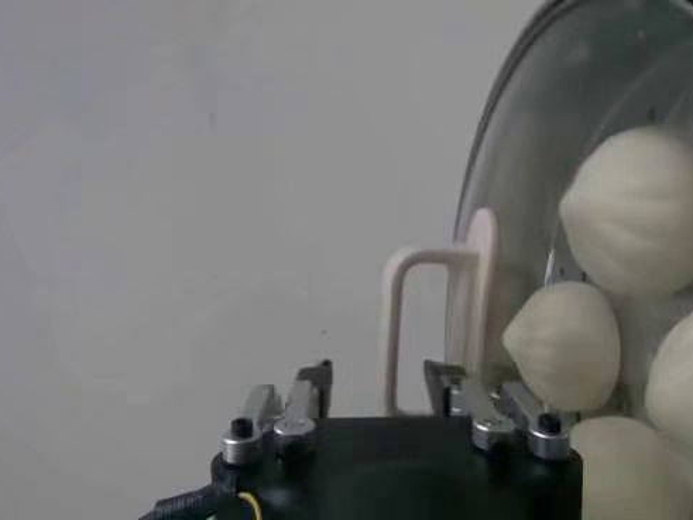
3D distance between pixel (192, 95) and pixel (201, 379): 31 cm
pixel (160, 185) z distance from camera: 52 cm
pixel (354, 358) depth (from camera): 52 cm
